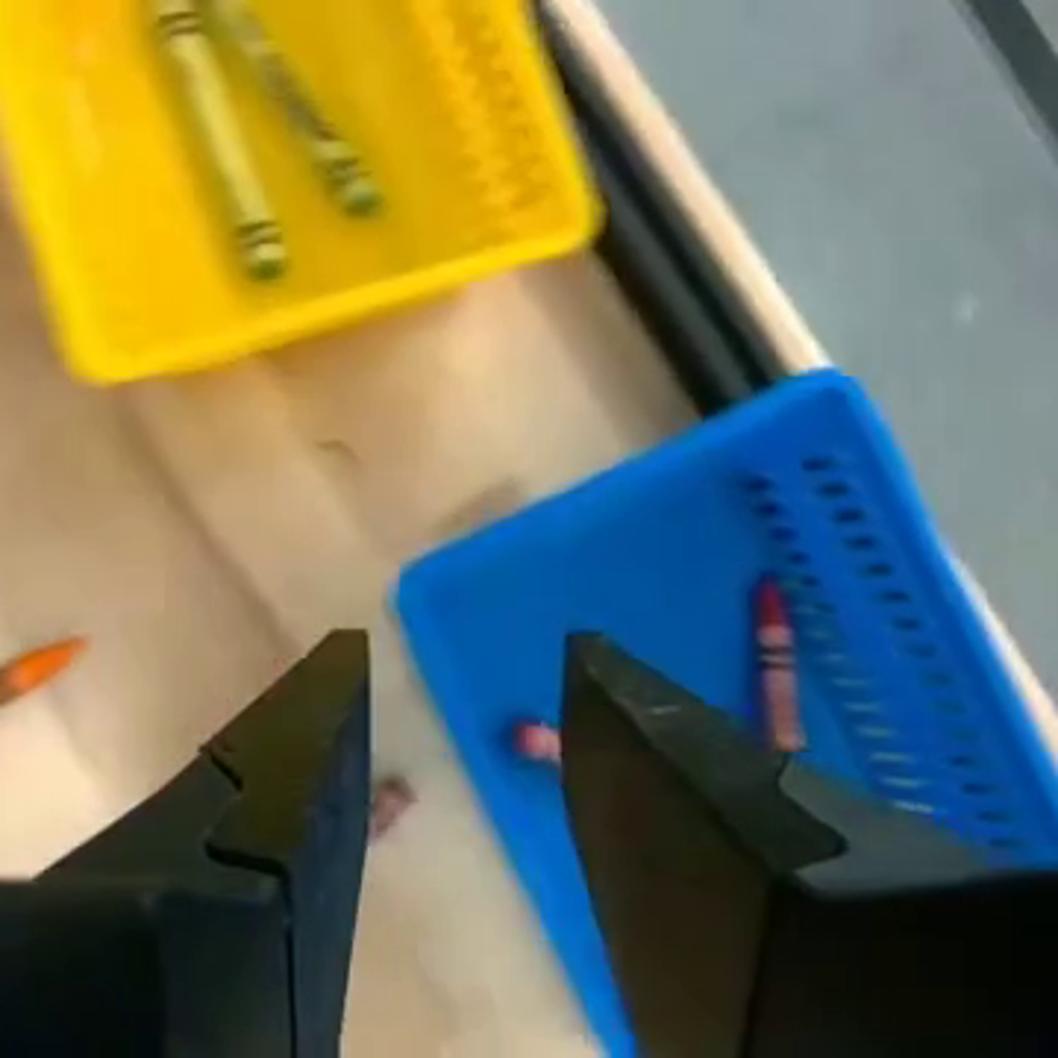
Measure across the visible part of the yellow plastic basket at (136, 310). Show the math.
Real span: about 11.5 cm
Edge pixels: (18, 205), (541, 48)
Apparent span = sqrt((541 - 18)^2 + (205 - 48)^2) = 546 px
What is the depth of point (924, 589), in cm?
20.9
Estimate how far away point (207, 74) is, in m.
0.247
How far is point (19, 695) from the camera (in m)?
0.232
